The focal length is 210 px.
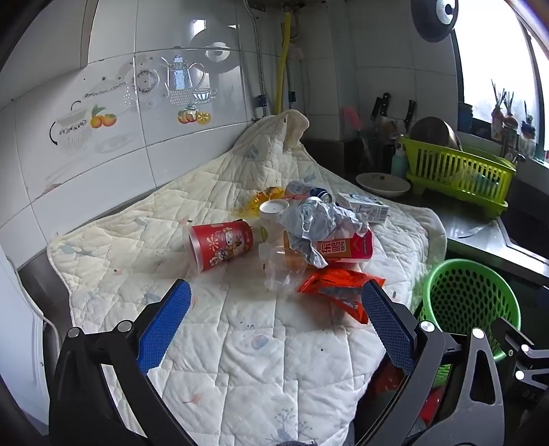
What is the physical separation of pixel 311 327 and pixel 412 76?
98.7 centimetres

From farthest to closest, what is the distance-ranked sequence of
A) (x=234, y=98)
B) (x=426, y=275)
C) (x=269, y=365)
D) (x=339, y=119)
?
(x=339, y=119) → (x=234, y=98) → (x=426, y=275) → (x=269, y=365)

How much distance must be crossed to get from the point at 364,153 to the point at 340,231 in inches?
24.24

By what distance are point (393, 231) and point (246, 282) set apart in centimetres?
31.8

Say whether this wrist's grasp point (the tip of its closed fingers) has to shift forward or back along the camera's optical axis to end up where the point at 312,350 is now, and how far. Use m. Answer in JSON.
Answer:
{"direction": "forward", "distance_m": 0.085}

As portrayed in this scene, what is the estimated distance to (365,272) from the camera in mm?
318

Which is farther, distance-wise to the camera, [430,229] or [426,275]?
[430,229]

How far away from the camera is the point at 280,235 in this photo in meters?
0.363

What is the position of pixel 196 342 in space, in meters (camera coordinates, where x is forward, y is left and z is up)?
(0.230, 0.104, -0.157)

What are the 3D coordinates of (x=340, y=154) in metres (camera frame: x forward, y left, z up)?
(0.775, -0.254, 0.265)

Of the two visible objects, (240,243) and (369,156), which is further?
(369,156)

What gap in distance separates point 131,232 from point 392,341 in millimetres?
501

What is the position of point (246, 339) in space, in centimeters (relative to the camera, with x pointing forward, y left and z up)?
(23.6, 3.8, -14.8)

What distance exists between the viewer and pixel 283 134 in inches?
21.53

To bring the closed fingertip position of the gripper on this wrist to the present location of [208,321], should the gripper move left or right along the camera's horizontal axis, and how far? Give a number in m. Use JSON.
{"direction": "left", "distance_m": 0.094}

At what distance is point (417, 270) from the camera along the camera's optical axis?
339mm

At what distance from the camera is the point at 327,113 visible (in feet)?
2.441

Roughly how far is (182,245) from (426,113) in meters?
1.010

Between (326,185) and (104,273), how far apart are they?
62.3cm

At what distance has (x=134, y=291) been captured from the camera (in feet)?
1.012

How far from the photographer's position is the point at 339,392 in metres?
0.164

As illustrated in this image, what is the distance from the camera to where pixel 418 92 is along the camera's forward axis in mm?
619

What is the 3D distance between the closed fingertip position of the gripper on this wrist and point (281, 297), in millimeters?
182

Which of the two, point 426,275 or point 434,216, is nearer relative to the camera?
point 426,275

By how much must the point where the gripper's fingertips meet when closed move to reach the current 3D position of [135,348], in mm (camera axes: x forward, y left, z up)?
(-74, 54, -14)

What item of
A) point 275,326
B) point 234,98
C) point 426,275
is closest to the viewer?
point 275,326

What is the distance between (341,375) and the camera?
0.182 metres
